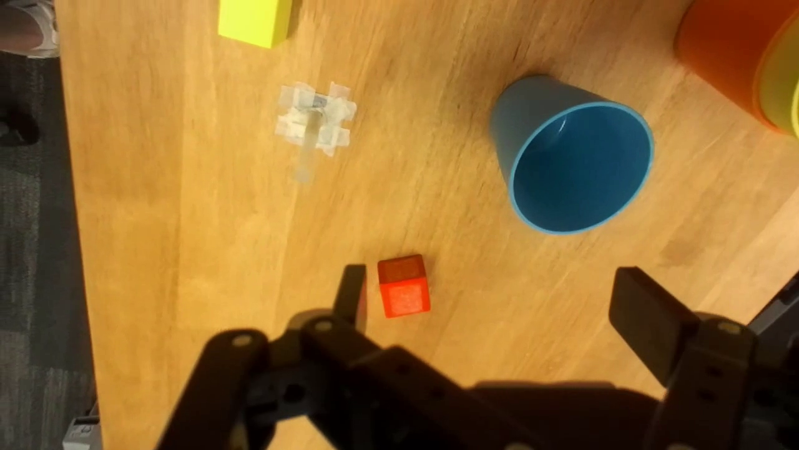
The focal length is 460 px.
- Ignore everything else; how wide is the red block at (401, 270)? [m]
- 0.036 m
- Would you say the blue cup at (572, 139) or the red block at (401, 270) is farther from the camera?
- The red block
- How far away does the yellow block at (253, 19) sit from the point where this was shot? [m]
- 0.234 m
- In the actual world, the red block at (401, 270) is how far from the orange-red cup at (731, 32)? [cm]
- 24.7 cm
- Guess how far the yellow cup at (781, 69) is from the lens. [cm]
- 20.9 cm
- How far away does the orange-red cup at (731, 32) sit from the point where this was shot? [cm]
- 24.1 cm
